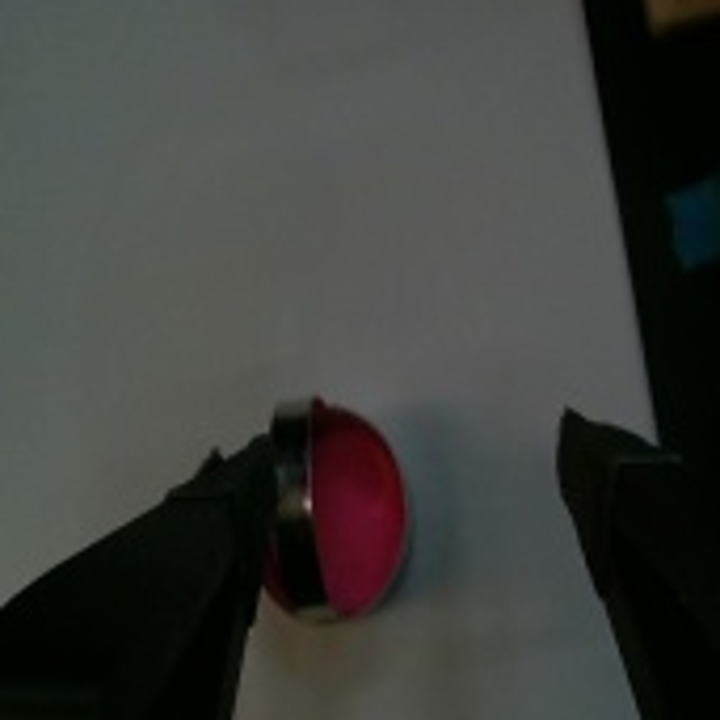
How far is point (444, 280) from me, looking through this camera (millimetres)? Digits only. 261
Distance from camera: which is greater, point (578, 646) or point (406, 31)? point (406, 31)
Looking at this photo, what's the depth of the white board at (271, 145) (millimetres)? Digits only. 288
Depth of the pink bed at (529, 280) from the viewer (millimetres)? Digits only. no pink bed visible
